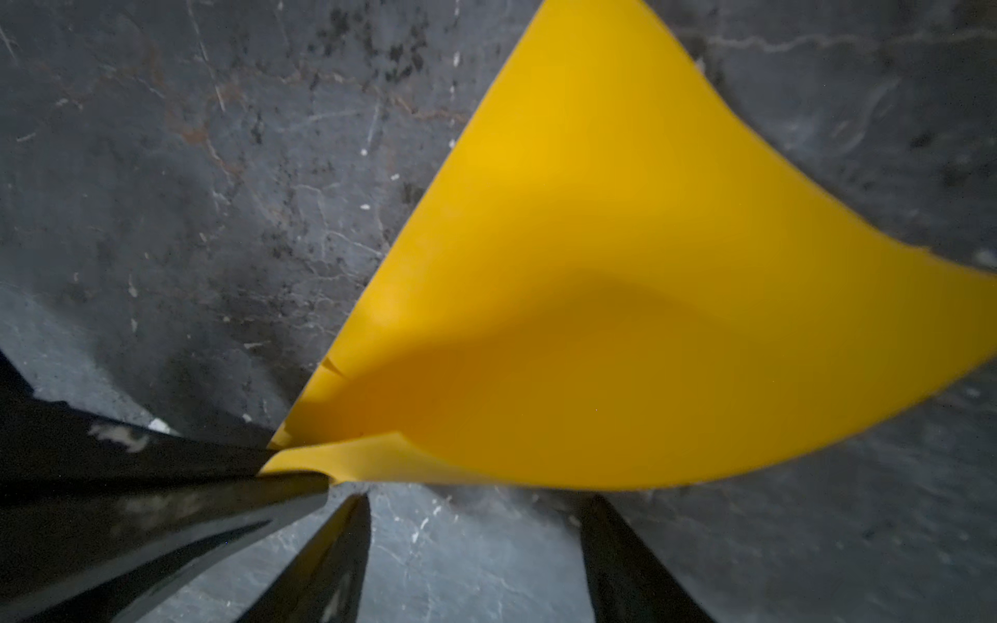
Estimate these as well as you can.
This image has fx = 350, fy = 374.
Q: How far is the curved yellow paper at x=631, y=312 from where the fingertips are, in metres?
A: 0.064m
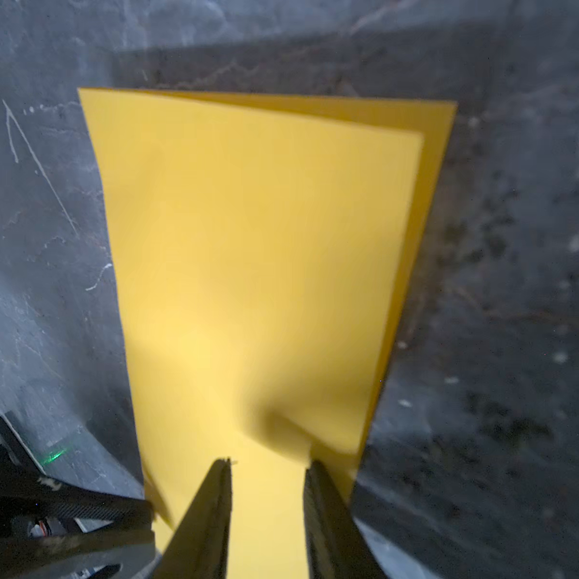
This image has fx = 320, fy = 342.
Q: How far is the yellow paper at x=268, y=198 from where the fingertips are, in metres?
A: 0.073m
